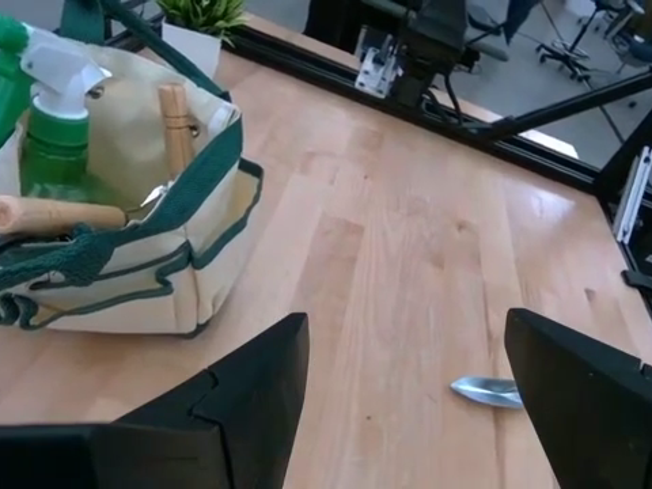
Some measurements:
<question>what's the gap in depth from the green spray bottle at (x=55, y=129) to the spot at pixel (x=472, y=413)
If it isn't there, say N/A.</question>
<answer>7.8cm</answer>
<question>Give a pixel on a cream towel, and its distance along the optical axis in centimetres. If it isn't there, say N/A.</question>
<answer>N/A</answer>
